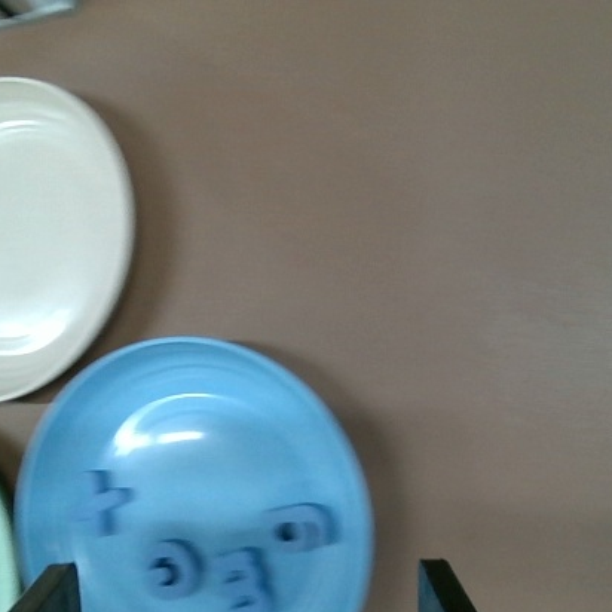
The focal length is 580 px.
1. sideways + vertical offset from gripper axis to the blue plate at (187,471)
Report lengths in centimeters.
left by 4.4 centimeters, down by 2.1 centimeters
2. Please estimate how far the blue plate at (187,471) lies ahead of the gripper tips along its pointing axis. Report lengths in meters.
0.155 meters
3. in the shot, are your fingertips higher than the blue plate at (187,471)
no
